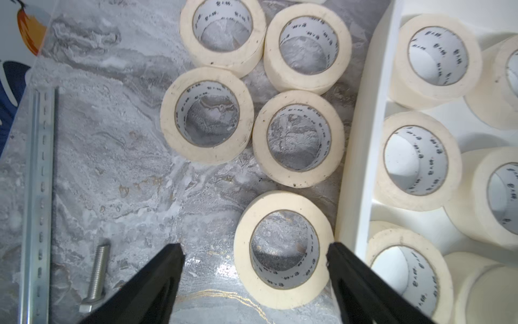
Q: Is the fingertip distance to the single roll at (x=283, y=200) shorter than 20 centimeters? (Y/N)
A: Y
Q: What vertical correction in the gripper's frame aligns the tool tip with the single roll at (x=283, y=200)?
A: down: 5.5 centimeters
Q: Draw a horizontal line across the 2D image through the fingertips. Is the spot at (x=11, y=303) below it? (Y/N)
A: Y
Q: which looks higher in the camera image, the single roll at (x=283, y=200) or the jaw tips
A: the single roll at (x=283, y=200)
